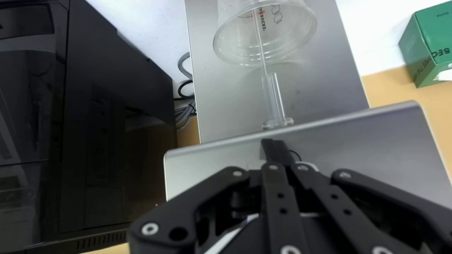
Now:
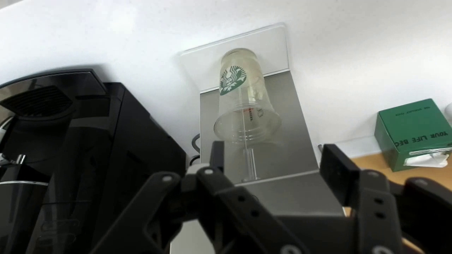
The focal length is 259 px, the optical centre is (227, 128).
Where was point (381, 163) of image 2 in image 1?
[403, 79]
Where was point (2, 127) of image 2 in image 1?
out of view
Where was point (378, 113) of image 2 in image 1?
[414, 14]
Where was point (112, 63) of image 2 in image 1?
out of view
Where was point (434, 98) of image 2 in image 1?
out of view
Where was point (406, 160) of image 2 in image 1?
[440, 73]
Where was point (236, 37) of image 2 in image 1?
out of view
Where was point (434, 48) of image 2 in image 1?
out of view
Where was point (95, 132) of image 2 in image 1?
[35, 58]
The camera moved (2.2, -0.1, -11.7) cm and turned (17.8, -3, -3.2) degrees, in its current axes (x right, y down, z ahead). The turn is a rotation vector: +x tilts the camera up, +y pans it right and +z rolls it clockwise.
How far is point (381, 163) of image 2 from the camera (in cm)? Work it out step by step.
Match in image 1: (403, 79)
Lens distortion: small
Corrected for the turn = (403, 79) rotated by (-17.8, 3, 3.2) degrees = (423, 171)
Shift in x = 423 - 381 = 42 px
Pixels from centre = 423 - 227 = 196 px
Depth = (focal length * move right - pixels from centre * move ahead) / shift = (259 * 2.2 - 196 * (-11.7)) / 42 = (569.8 - (-2293.2)) / 42 = 2863 / 42 = 68.2 cm
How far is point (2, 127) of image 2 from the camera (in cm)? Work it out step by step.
Match in image 1: out of view, so can't triangulate
Depth ~ 50.7 cm
